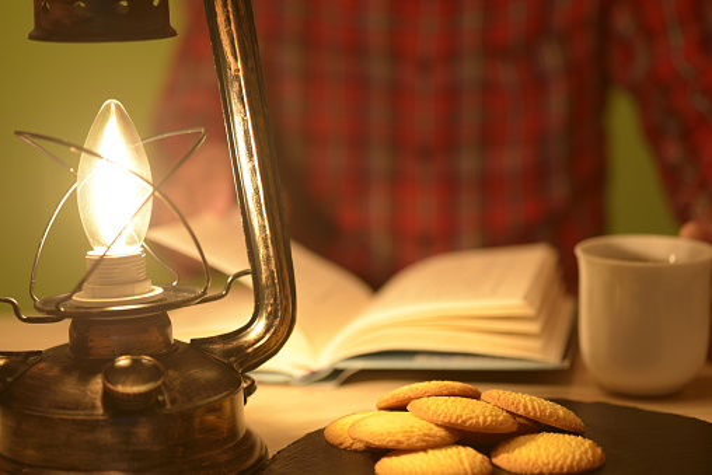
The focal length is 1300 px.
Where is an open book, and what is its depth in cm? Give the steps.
Pixel: (393, 314)
Endpoints: (149, 238), (569, 322)
Size in pixels = sqrt((569 - 149)^2 + (322 - 238)^2) = 428 px
Physical size ≈ 26.5 cm
Depth = focal length * physical size / size in pixels = 1300 * 26.5 / 428 = 80.5 cm
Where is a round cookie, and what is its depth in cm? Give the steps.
Pixel: (401, 432)
Endpoints: (349, 428), (459, 436)
Size in pixels = sqrt((459 - 349)^2 + (436 - 428)^2) = 110 px
Physical size ≈ 5.1 cm
Depth = focal length * physical size / size in pixels = 1300 * 5.1 / 110 = 60.3 cm
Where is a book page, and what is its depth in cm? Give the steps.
Pixel: (456, 300)
Endpoints: (330, 342), (554, 272)
Size in pixels = sqrt((554 - 330)^2 + (342 - 272)^2) = 235 px
Physical size ≈ 14.8 cm
Depth = focal length * physical size / size in pixels = 1300 * 14.8 / 235 = 81.9 cm
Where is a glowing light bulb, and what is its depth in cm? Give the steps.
Pixel: (115, 210)
Endpoints: (112, 101), (117, 304)
Size in pixels = sqrt((117 - 112)^2 + (304 - 101)^2) = 203 px
Physical size ≈ 9.9 cm
Depth = focal length * physical size / size in pixels = 1300 * 9.9 / 203 = 63.4 cm
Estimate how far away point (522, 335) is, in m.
0.79
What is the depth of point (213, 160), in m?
1.14
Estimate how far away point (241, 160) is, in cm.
63.4
